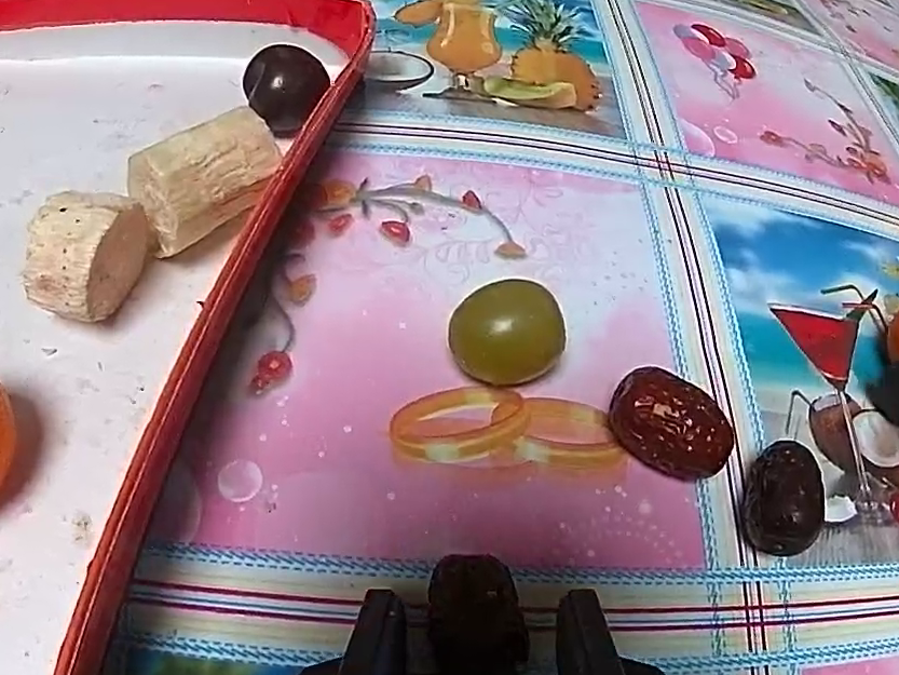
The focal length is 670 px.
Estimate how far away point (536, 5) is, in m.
0.254
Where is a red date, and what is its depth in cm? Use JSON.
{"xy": [669, 422], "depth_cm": 14.1}
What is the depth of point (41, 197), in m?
0.161
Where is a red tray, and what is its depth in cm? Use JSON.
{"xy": [206, 319], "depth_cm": 11.9}
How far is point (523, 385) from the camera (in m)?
0.158
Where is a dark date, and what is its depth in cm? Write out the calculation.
Pixel: (475, 628)
Opposite edges: (427, 631), (523, 612)
Size in pixels = √((523 - 427)² + (631 - 612)²) = 98 px
Real size ≈ 1.8 cm
Distance = focal length × real size / size in pixels = 670 × 1.8 / 98 = 12.3 cm
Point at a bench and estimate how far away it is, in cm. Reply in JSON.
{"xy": [729, 88], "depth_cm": 24.4}
